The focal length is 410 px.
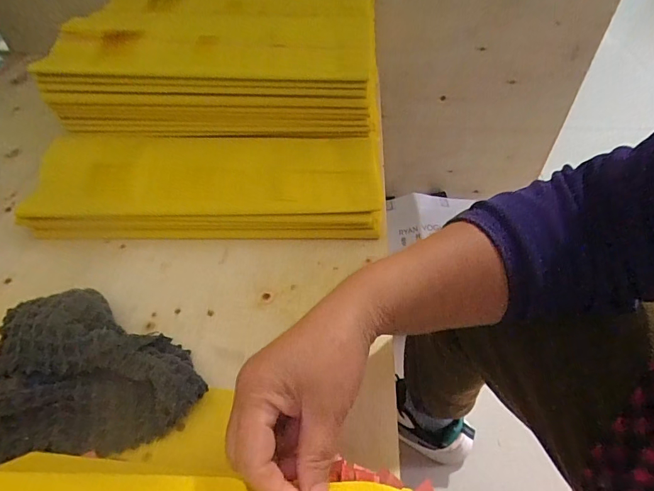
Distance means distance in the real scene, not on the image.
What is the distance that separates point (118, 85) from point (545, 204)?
0.440 m

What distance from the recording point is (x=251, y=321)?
1.211 feet

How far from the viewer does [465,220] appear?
0.291 m

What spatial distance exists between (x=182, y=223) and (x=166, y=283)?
0.064m

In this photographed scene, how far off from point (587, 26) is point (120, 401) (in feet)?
2.800

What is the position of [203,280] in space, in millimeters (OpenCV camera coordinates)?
(-117, 33, 393)

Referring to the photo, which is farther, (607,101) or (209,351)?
(607,101)

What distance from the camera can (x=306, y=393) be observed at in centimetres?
22.5

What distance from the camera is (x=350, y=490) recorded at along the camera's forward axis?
224 mm

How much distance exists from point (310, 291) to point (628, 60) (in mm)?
752

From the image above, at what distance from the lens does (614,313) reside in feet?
1.044

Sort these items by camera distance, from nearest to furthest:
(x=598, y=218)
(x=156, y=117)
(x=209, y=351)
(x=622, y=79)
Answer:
(x=598, y=218)
(x=209, y=351)
(x=156, y=117)
(x=622, y=79)

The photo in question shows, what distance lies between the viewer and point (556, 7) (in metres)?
0.624

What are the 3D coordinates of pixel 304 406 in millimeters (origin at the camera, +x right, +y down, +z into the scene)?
(-12, 88, 225)

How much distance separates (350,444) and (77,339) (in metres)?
0.226

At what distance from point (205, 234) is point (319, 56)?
39.8 cm

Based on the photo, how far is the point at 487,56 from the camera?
68.2 centimetres

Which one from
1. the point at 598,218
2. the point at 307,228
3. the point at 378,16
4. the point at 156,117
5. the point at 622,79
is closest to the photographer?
the point at 598,218

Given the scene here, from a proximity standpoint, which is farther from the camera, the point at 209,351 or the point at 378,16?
the point at 378,16

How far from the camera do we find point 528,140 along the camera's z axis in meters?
0.798

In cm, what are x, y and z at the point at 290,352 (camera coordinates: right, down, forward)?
(-2.0, 6.0, 23.0)

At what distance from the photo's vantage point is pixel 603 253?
30.6cm

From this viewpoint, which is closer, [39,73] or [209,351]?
[209,351]
